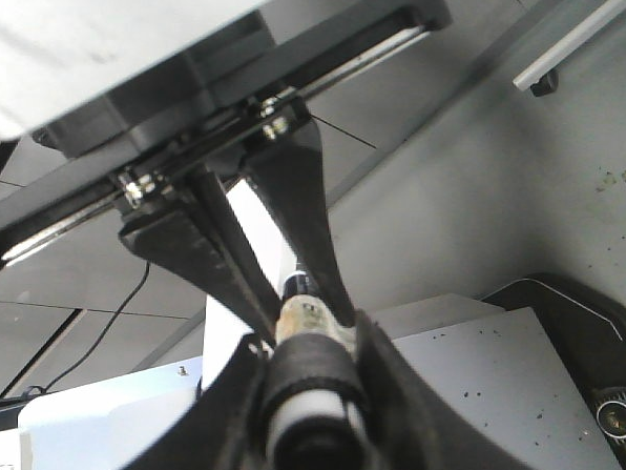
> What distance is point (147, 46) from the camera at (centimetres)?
8.1
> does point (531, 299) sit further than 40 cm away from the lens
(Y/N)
Y
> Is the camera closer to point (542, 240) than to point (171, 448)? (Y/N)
N
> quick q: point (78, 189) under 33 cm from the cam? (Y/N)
Y
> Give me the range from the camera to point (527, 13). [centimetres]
100.8
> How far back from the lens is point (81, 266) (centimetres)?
123.3
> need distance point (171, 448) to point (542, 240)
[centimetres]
101.8
